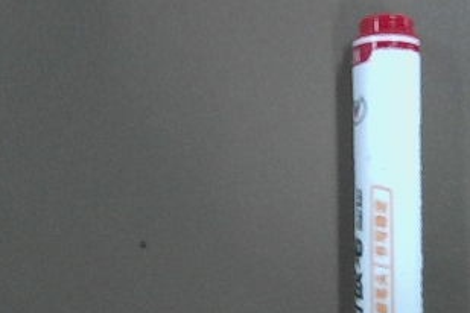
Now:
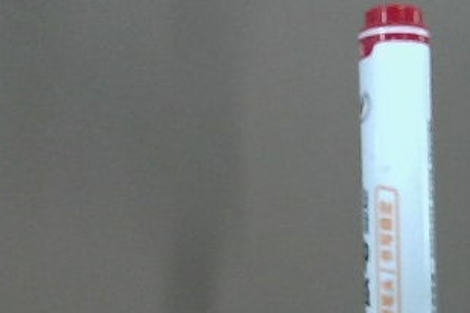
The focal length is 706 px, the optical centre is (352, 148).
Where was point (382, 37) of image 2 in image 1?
moved
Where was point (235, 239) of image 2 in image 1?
out of view
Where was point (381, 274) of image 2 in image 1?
moved
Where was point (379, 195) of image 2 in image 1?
moved
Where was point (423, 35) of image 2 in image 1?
moved
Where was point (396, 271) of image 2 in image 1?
moved
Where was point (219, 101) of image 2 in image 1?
out of view
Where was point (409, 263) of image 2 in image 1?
moved
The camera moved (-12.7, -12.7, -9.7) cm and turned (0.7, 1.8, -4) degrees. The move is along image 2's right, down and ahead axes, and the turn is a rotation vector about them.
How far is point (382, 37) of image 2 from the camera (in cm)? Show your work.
In image 1: it moved, so can't triangulate
Depth ~ 13.2 cm
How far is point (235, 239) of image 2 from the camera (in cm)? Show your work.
In image 1: out of view, so can't triangulate
Depth ~ 26.9 cm
